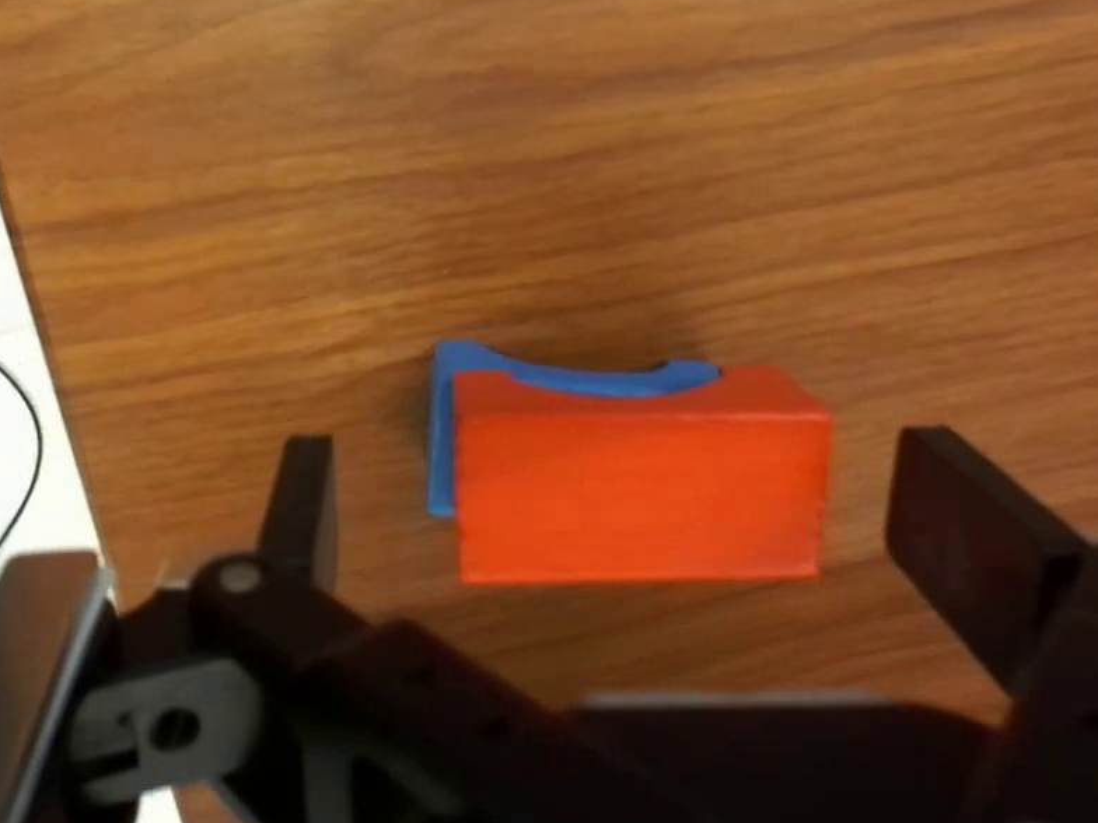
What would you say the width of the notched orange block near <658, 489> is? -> 3.2 cm.
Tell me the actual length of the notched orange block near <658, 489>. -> 6.2 cm.
